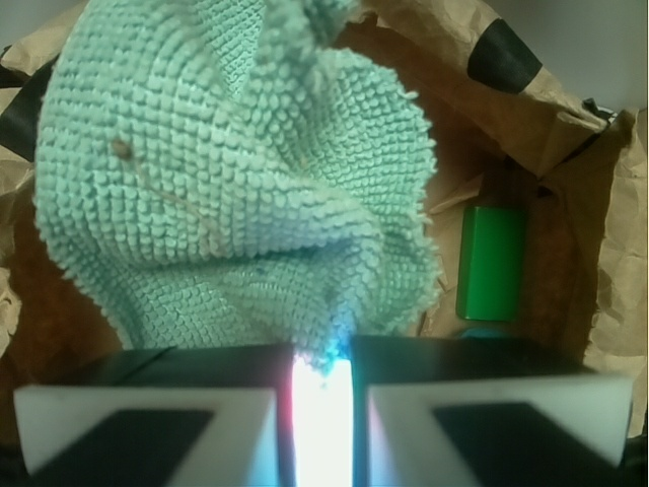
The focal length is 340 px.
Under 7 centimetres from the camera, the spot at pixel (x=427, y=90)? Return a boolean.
false

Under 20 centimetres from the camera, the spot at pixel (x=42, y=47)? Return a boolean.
true

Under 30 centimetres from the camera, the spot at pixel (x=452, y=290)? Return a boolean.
true

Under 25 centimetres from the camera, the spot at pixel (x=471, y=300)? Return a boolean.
true

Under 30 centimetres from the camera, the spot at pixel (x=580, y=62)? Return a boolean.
true

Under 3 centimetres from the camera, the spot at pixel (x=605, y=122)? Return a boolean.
false

